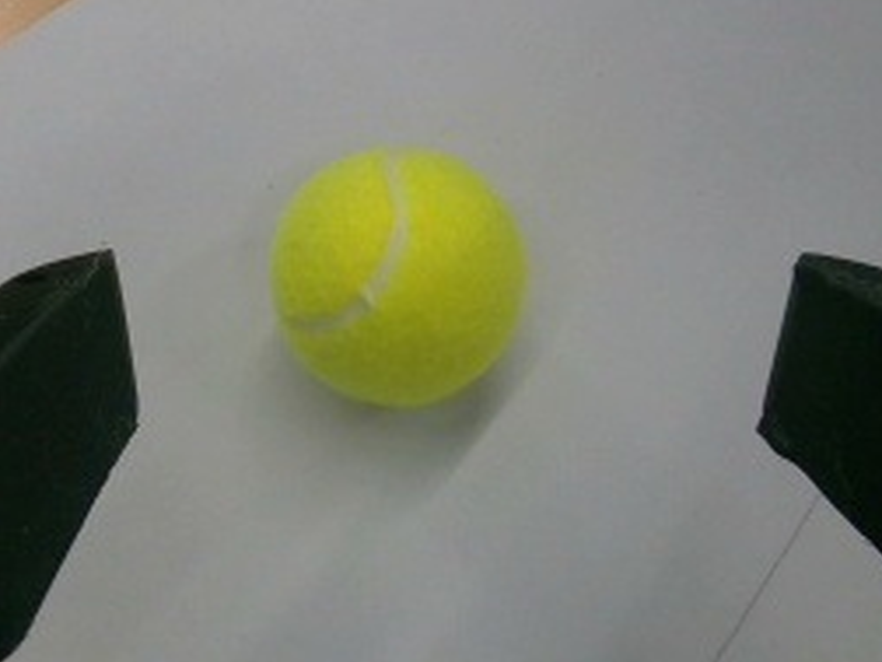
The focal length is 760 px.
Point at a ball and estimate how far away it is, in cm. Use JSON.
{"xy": [397, 274], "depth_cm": 16.7}
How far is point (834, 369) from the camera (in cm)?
8.6
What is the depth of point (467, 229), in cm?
17.3
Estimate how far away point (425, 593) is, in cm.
19.7
